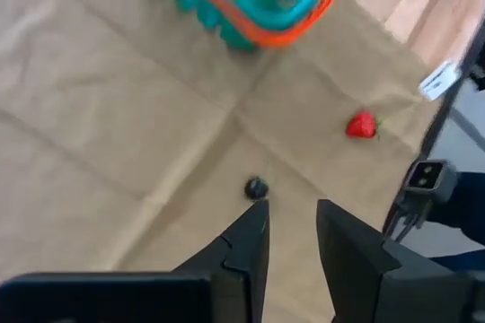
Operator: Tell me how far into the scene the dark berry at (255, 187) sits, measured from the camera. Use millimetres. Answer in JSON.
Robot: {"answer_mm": 296}
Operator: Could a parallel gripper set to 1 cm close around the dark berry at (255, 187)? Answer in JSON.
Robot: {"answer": false}
